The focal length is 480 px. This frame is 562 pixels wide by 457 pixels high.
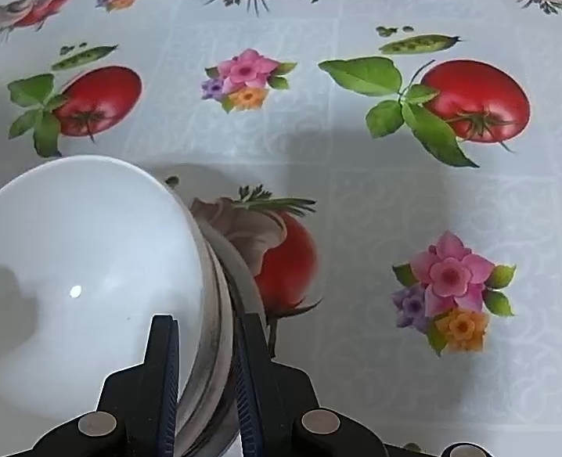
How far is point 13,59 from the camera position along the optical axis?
0.346m

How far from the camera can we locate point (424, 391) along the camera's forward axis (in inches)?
7.36

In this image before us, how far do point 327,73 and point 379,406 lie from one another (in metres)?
0.193

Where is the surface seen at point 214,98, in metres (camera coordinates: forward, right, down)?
(0.284, -0.039, -0.079)

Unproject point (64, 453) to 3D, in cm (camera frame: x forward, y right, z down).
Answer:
(6.6, -3.3, 3.7)

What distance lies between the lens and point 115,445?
7.1 centimetres

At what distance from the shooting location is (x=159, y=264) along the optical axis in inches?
6.25

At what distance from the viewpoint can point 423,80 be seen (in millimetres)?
270

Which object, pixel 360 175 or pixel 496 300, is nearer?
pixel 496 300

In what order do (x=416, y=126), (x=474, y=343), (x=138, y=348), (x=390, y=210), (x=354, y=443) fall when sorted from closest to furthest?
(x=354, y=443) → (x=138, y=348) → (x=474, y=343) → (x=390, y=210) → (x=416, y=126)

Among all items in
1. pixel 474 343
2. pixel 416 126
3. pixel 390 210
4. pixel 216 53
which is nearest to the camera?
pixel 474 343

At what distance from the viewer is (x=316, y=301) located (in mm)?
213

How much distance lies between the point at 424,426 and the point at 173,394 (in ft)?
0.415

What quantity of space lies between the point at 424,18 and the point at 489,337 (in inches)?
8.52

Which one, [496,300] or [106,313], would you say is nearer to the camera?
[106,313]

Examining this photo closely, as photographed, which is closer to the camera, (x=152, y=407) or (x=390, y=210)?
(x=152, y=407)

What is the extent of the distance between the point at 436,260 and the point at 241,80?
16.1cm

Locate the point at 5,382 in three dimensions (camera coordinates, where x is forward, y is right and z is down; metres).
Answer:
(0.144, -0.095, 0.056)

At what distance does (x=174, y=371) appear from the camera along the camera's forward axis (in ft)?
0.335

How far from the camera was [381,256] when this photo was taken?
220 millimetres

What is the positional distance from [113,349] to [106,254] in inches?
1.35

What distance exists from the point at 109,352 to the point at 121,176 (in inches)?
2.49

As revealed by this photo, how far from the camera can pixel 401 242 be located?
221 mm
